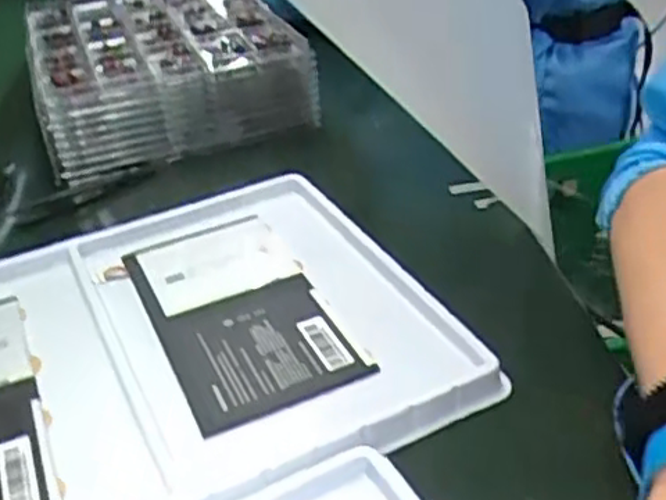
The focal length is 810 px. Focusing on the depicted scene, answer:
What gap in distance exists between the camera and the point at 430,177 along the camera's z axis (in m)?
0.548

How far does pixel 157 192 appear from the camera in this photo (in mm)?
605

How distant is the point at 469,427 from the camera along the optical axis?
1.225 feet

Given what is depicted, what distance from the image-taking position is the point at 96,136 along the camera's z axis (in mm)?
585

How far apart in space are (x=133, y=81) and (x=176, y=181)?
8.0 cm

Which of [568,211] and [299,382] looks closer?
[299,382]

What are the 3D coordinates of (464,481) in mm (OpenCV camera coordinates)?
(57, 100, 351)

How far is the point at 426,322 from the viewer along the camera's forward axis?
421mm

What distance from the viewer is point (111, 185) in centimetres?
59.7

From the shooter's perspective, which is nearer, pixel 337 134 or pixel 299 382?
pixel 299 382

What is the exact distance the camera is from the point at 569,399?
1.285 ft

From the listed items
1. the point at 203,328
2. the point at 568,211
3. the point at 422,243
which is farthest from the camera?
the point at 568,211

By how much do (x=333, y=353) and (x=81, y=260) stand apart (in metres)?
0.181

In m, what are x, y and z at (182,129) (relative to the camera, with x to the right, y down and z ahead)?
(-0.113, -0.090, 0.608)

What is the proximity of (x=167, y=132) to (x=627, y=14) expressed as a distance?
614 millimetres

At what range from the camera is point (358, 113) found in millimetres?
612

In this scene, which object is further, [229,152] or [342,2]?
[229,152]

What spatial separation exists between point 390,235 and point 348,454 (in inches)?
9.60

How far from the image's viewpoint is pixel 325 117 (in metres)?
0.625

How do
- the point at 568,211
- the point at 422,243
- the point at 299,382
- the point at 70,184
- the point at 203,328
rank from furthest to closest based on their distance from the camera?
the point at 568,211 > the point at 70,184 > the point at 422,243 > the point at 203,328 > the point at 299,382

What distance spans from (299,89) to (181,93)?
0.288 ft

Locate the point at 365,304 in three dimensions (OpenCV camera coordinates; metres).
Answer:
(0.019, 0.032, 0.469)
